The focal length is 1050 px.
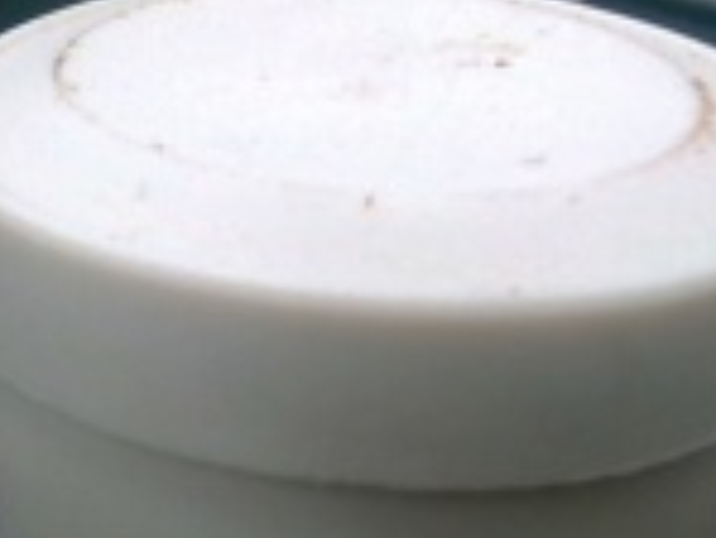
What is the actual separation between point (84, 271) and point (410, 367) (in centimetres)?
1.7

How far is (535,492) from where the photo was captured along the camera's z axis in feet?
0.189

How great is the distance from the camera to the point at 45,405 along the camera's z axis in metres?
0.058

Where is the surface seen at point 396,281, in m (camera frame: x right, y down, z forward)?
(0.002, 0.001, 0.052)

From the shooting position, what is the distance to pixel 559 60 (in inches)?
3.13

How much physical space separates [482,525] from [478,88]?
31mm

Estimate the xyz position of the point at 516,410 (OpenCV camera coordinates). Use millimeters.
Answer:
(8, 7, 54)

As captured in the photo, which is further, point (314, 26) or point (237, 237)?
point (314, 26)

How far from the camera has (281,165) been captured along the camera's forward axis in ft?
0.200

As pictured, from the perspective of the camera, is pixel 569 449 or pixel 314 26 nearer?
pixel 569 449

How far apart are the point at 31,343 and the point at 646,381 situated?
0.109 feet

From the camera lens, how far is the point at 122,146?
6.1 cm

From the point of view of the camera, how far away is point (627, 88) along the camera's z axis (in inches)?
2.97

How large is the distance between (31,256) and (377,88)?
0.028 m

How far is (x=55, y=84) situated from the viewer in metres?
0.069

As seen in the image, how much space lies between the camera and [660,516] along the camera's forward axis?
6.3cm

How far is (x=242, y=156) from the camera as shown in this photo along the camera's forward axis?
0.061 m

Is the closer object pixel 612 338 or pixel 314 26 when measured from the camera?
pixel 612 338

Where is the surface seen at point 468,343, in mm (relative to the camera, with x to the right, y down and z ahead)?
(5, 4, 52)

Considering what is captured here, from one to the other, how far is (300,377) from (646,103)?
0.113ft

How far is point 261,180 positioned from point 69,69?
0.021m
